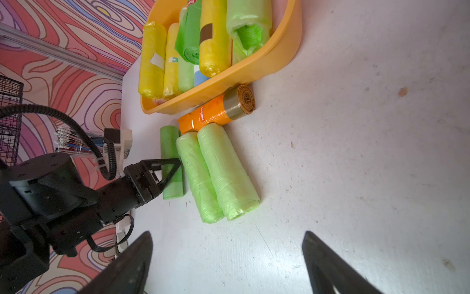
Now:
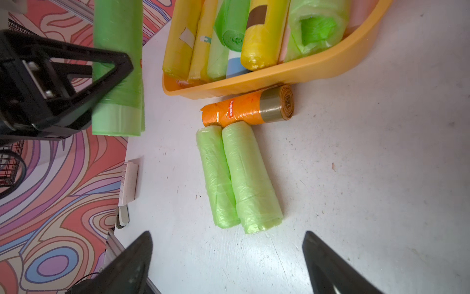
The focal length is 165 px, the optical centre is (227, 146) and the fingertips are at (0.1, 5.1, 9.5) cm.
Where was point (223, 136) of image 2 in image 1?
[199, 139]
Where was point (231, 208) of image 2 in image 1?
[213, 201]
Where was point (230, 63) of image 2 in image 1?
[196, 76]
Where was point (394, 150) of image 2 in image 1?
[333, 119]
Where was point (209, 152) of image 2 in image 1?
[189, 156]
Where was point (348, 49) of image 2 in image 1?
[275, 45]
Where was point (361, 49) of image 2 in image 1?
[289, 44]
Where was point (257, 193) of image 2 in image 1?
[232, 181]
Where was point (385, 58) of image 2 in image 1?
[314, 48]
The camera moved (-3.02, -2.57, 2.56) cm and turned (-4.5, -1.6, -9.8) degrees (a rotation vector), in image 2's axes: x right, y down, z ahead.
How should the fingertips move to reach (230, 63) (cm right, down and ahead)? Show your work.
Same point in image 1: (196, 76)
Lens distortion: small, but non-square pixels can throw off triangulation
Estimated depth ≈ 26.3 cm
Right of the camera ≈ 0.6 cm
Down from the camera ≈ -12.4 cm
Offset = (right, down, depth) − fingertips = (0.6, -12.4, 26.3) − (0.1, 5.1, 9.5) = (0.5, -17.5, 16.8) cm
Would the fingertips close on that exact spot? no
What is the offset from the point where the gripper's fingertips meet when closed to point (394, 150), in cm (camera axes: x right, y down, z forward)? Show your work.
Same point in image 1: (333, 119)
Lens distortion: small
Without the rotation = (333, 119) rotated by (4.5, 1.6, 9.8) degrees = (345, 124)
Parallax in x = 345 − 394 = -49 px
Pixels from centre = 345 − 227 = 118 px
Depth = (focal length × move right − pixels from centre × move ahead) / parallax = (165 × (-3.02) − 118 × 2.56) / (-49) = (-498.3 − 302.08) / (-49) = -800.38 / (-49) = 16.3 cm
Right of the camera = (x − centre x) × depth / focal length = (394 − 227) × 16.3 / 165 = 16.5 cm
Down from the camera = (y − centre y) × depth / focal length = (150 − 146) × 16.3 / 165 = 0.4 cm
Offset = (right, down, depth) − fingertips = (16.5, 0.4, 16.3) − (0.1, 5.1, 9.5) = (16.4, -4.7, 6.8) cm
Would the fingertips close on that exact spot? no
